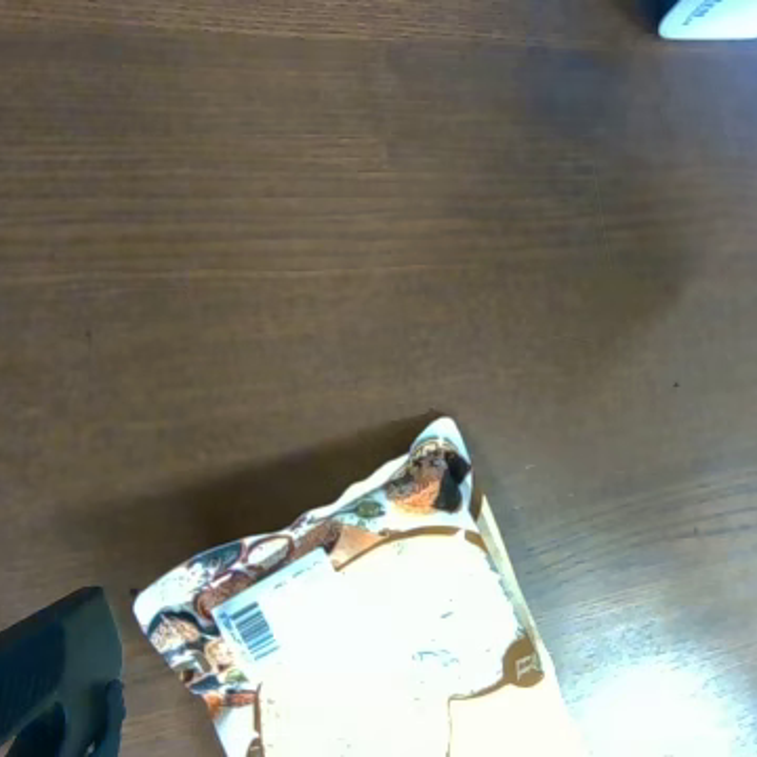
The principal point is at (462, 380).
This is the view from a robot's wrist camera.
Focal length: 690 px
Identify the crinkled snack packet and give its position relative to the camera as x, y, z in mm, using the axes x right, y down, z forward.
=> (-50, 107, 289)
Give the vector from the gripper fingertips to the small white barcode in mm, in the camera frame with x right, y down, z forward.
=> (-83, 63, 176)
